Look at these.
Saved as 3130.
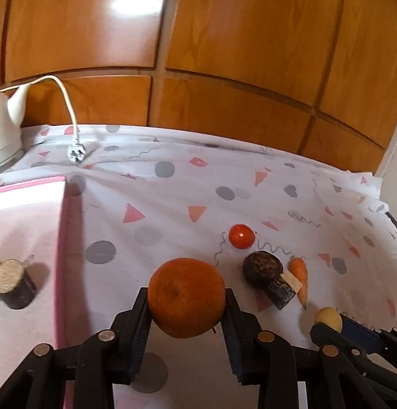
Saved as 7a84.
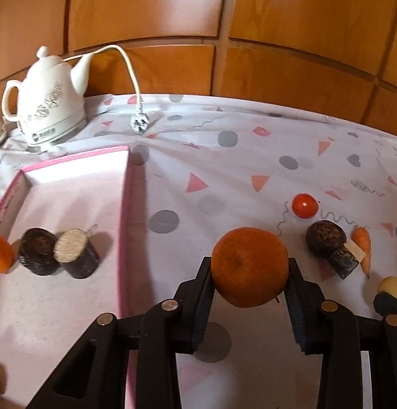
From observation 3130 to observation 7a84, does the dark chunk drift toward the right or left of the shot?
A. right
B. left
A.
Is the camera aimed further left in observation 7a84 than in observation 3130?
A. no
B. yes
B.
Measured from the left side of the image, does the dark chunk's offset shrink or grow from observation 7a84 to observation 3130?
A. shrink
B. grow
A.
